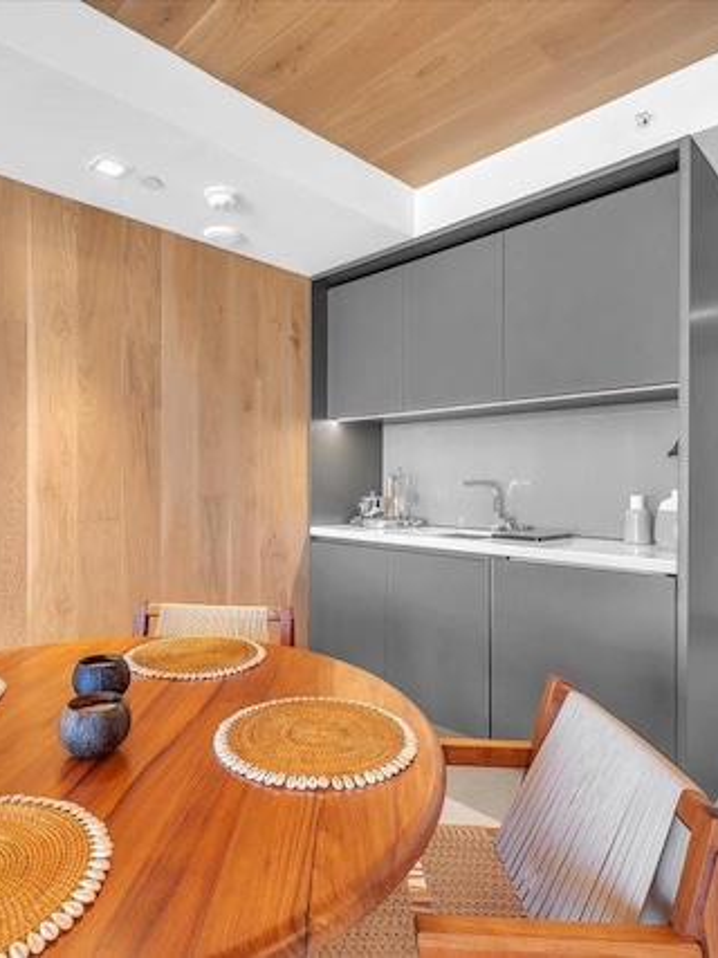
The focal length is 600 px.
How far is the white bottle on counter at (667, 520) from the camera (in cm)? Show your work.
Edge pixels: (672, 489), (672, 551)
Actual size ≈ 25.3 cm
Apparent size = 551 − 489 = 62 px
Distance = focal length × actual size / apparent size = 600 × 25.3 / 62 = 244.8 cm
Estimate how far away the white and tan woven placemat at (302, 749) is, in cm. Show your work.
Edge pixels: (211, 743), (418, 743)
Actual size ≈ 34.8 cm
Apparent size = 418 − 211 = 207 px
Distance = focal length × actual size / apparent size = 600 × 34.8 / 207 = 100.9 cm
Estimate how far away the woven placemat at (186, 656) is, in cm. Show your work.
Edge pixels: (124, 658), (264, 658)
Actual size ≈ 34.8 cm
Apparent size = 264 − 124 = 140 px
Distance = focal length × actual size / apparent size = 600 × 34.8 / 140 = 149.1 cm
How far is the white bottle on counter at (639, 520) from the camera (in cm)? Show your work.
Edge pixels: (637, 494), (638, 545)
Actual size ≈ 22.6 cm
Apparent size = √((638 − 637)² + (545 − 494)²) = 51 px
Distance = focal length × actual size / apparent size = 600 × 22.6 / 51 = 265.9 cm
